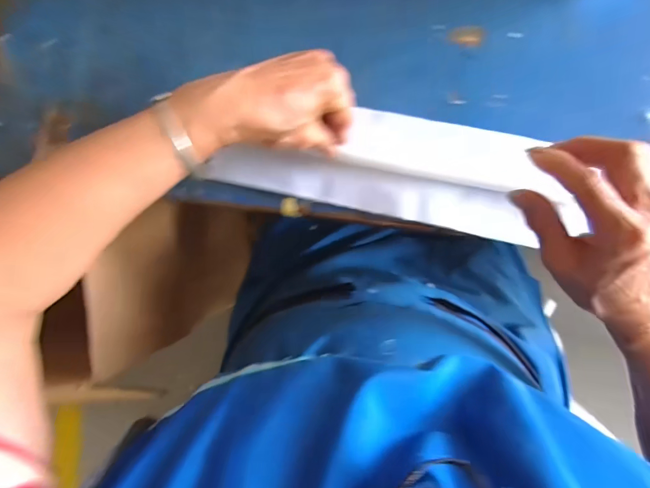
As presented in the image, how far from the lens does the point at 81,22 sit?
13.18 inches

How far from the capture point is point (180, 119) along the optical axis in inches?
8.25

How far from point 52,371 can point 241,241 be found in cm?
45.9

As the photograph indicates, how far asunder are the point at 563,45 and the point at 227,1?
0.308 metres

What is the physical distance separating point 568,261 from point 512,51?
0.207 meters

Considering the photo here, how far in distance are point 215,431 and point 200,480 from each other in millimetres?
22

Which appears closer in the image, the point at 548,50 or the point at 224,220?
the point at 548,50

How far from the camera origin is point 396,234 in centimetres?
46.8

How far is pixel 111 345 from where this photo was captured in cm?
40.2

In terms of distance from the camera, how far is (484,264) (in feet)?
1.477

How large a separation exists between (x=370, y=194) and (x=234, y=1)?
22.3cm

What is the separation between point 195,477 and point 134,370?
0.343 metres

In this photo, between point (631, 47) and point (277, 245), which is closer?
point (631, 47)

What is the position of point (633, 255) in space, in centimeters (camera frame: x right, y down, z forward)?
(17.7, 0.7, 19.9)

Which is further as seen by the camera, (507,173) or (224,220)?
(224,220)

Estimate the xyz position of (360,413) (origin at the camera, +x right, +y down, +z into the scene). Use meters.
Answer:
(0.016, 0.078, 0.160)

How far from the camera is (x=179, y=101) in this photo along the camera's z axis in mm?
214

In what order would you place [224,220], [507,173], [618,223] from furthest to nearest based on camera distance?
[224,220] > [507,173] > [618,223]

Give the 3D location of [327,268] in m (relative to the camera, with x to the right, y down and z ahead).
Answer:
(0.003, 0.030, 0.418)

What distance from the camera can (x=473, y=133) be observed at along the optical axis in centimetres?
29.7

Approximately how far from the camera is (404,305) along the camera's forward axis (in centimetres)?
32.2

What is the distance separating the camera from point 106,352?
39.6 cm

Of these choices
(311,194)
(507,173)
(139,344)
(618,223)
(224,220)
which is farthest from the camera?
(224,220)
